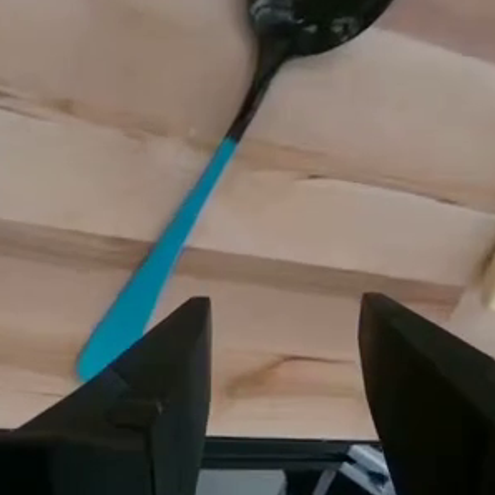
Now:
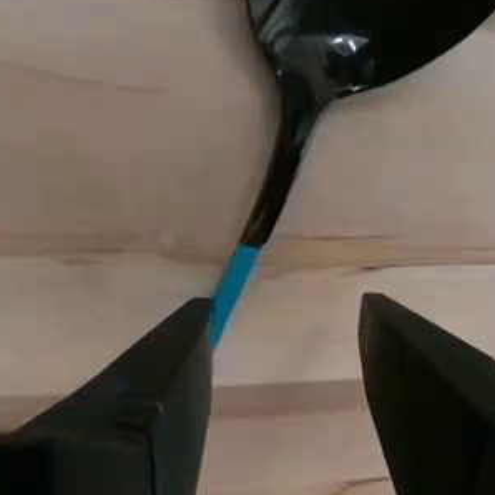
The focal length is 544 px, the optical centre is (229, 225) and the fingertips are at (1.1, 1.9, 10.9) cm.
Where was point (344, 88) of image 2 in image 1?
[295, 52]
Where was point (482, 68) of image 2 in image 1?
[383, 56]
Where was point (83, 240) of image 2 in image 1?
[140, 121]
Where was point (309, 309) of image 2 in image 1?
[270, 199]
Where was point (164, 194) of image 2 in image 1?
[185, 99]
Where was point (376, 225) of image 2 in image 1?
[315, 144]
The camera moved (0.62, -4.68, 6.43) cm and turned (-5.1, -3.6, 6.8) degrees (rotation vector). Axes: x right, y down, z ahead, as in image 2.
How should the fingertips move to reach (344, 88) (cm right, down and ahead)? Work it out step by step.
In image 1: (295, 52)
Lens distortion: small
Without the rotation = (295, 52) rotated by (5.1, 3.6, -6.8) degrees = (308, -14)
Disparity in y = -14 - 88 = -102 px
Pixels from centre = -14 - 225 = -239 px
Depth = (focal length * move down - pixels from centre * move ahead) / disparity = (544 * (-4.68) - (-239) * 6.43) / (-102) = (-2545.92 - (-1536.77)) / (-102) = -1009.15 / (-102) = 9.9 cm
Right of the camera = (x - centre x) * depth / focal length = (344 - 229) * 9.9 / 544 = 2.1 cm
Down from the camera = (y - centre y) * depth / focal length = (88 - 225) * 9.9 / 544 = -2.5 cm
Offset = (right, down, depth) - fingertips = (2.1, -2.5, 9.9) - (1.1, 1.9, 10.9) = (1.0, -4.4, -1.0) cm
If I closed now, would that point be between the fingertips? no
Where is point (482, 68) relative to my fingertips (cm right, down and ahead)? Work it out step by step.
In image 1: (383, 56)
Lens distortion: small
Without the rotation = (383, 56) rotated by (5.1, 3.6, -6.8) degrees = (401, -23)
Disparity in y = -23 - 68 = -91 px
Pixels from centre = -23 - 225 = -248 px
Depth = (focal length * move down - pixels from centre * move ahead) / disparity = (544 * (-4.68) - (-248) * 6.43) / (-91) = (-2545.92 - (-1594.64)) / (-91) = -951.28 / (-91) = 10.5 cm
Right of the camera = (x - centre x) * depth / focal length = (482 - 229) * 10.5 / 544 = 4.9 cm
Down from the camera = (y - centre y) * depth / focal length = (68 - 225) * 10.5 / 544 = -3.0 cm
Offset = (right, down, depth) - fingertips = (4.9, -3.0, 10.5) - (1.1, 1.9, 10.9) = (3.8, -4.9, -0.4) cm
If I closed now, would that point be between the fingertips? no
